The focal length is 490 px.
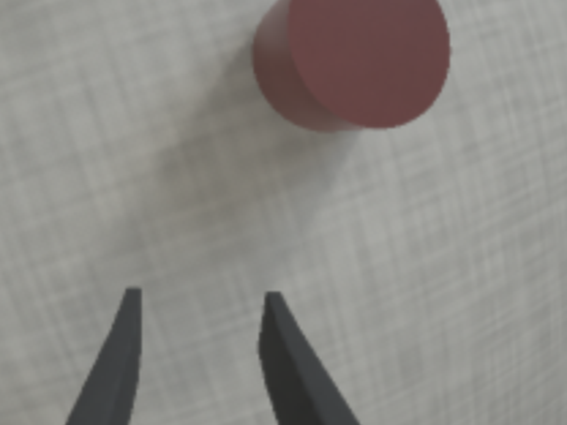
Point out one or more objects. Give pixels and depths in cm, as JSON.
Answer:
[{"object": "cylinder", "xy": [353, 44], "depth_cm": 13.5}]

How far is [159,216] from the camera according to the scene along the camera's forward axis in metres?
0.17

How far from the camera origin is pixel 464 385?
0.729 ft

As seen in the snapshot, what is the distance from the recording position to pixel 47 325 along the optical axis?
16.4 cm

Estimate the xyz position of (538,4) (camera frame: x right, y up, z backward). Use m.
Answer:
(0.131, 0.097, -0.208)

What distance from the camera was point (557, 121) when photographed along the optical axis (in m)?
0.22

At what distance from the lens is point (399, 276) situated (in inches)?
7.92

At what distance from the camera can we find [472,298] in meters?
0.21

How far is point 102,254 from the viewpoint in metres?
0.17

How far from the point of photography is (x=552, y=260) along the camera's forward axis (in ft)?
0.75
